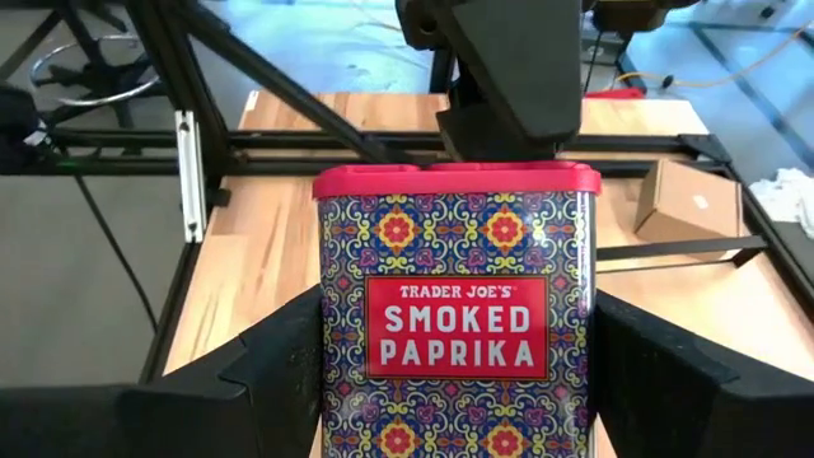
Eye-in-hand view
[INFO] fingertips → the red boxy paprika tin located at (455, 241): 3.1 centimetres
